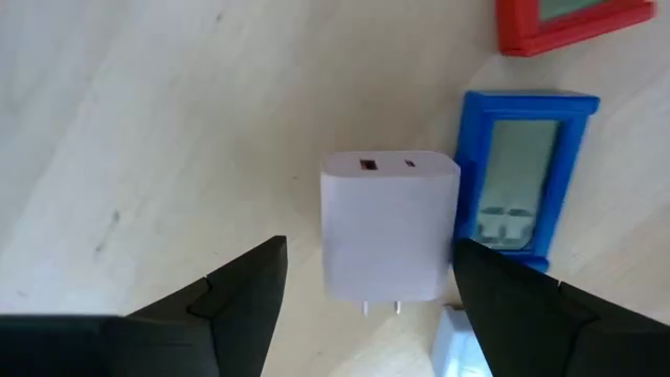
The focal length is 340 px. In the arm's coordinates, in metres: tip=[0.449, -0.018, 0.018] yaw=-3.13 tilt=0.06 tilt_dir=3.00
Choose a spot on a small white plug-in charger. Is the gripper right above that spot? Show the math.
Small white plug-in charger: at (387, 226)
Going straight down, the gripper lands at: (369, 251)
Offset right in the image ≈ 0.004 m
Offset up in the image ≈ 0.011 m
Image right, in the arm's axes = (cos(yaw), sin(yaw)) = (cos(-3.13), sin(-3.13)) = (-1.000, -0.012)
Image up, in the arm's axes = (-sin(yaw), cos(yaw)) = (0.012, -1.000)
Move = offset right × image right + offset up × image up = 0.004 × (-1.000, -0.012) + 0.011 × (0.012, -1.000) = (-0.004, -0.011) m
New position = tip + move = (0.449, -0.018) + (-0.004, -0.011) = (0.445, -0.029) m
Distance to move = √((-0.004)² + (-0.011)²) = 0.012 m
Lined up (within 0.02 m)? 0.012 < 0.02, so yes
